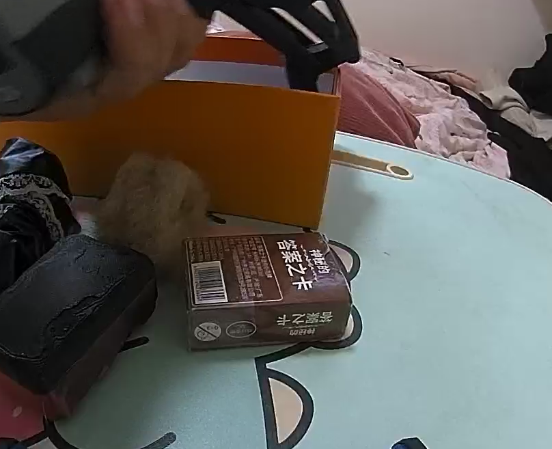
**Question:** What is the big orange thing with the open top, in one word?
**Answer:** Box

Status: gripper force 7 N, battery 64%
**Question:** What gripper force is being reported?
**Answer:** 7 N

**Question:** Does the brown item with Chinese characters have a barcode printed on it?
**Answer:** Yes, there is a barcode on it.

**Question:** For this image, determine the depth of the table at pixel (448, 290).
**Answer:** About 179 millimetres.

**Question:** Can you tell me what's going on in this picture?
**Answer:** A hand and a black gripper are over an open orange box on a pale green table, with a small brown card box, a fuzzy tan clump and some black items nearby.

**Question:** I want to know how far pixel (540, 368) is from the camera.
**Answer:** Maybe 150 millimetres.

